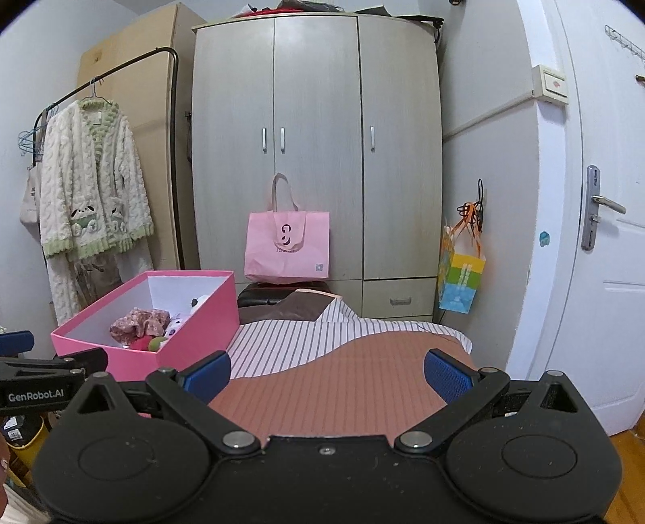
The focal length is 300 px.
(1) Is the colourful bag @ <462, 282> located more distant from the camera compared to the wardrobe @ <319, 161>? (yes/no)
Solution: No
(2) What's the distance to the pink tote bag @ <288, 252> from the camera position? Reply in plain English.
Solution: 1100 mm or so.
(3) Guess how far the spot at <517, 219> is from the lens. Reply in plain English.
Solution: Roughly 667 mm from the viewpoint.
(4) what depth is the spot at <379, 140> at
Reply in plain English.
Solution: 1106 mm or so.
